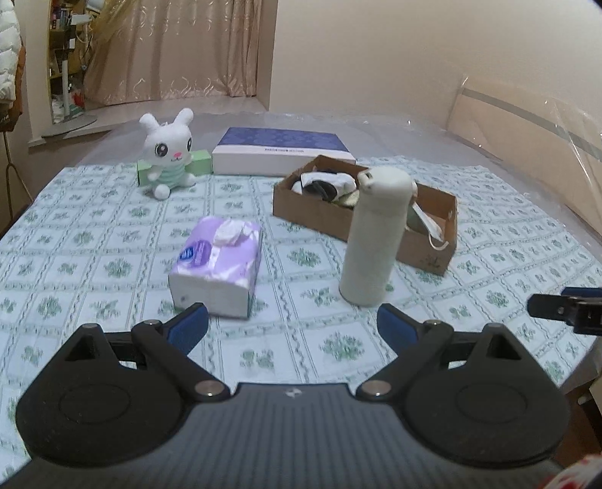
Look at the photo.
Question: distance camera the cardboard box @ [434, 248]
Measure in inches. Reply in plain English.
Answer: 16.2 in, roughly.

Question: What distance is there between the cardboard box @ [434, 248] and the cream bottle @ [375, 236]? Measure in inches. Reply in plain English.
Answer: They're about 6.2 in apart.

Question: Which is the far one, the green box @ [198, 162] or the white plush bunny @ [168, 153]? Reply in plain English.
Answer: The farther one is the green box.

Question: Along the viewing direction, how far away is the blue-and-white flat box @ [282, 149]? Measure in inches. Reply in plain English.
Answer: 27.0 in, roughly.

